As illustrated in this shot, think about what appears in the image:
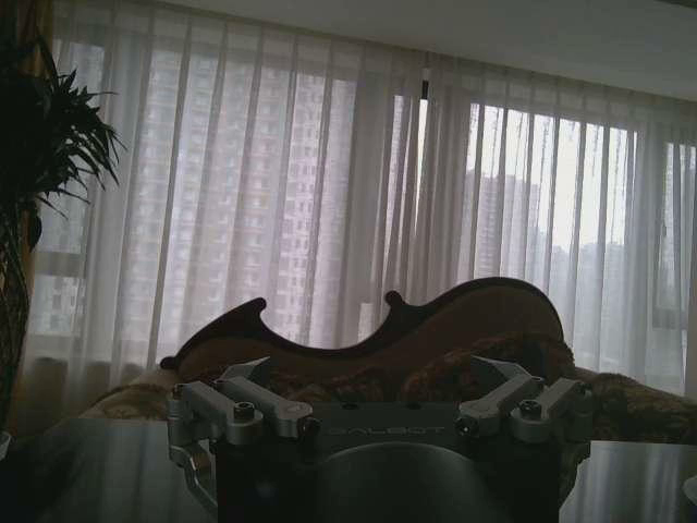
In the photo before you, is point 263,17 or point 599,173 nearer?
point 263,17

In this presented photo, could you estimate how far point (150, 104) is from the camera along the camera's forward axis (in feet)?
7.102

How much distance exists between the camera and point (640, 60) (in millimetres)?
2079

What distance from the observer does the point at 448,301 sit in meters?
1.789

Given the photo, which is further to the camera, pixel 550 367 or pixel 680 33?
pixel 680 33

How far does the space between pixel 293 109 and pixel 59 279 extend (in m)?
1.452

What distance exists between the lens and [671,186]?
2.670 metres

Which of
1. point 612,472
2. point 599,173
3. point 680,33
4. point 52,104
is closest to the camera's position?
point 612,472

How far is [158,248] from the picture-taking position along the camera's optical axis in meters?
2.145

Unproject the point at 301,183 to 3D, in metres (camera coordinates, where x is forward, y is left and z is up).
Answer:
(2.276, 0.254, 0.433)

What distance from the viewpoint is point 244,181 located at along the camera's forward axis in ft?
7.303

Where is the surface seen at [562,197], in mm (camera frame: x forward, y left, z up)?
(2541, -1274, 402)

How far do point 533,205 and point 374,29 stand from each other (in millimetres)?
1322

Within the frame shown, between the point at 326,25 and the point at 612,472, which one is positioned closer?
the point at 612,472

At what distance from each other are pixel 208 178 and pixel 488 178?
155.8cm

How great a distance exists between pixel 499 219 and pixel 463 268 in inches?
14.34

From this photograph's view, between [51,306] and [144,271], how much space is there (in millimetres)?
464

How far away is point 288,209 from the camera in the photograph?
2.259 metres

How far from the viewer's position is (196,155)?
2191 mm

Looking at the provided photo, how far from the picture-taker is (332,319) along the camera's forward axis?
227.9 centimetres

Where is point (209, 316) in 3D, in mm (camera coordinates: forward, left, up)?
(2160, 703, -259)

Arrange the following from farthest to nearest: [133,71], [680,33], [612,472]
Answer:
[133,71], [680,33], [612,472]

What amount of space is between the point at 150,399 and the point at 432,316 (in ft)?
3.556
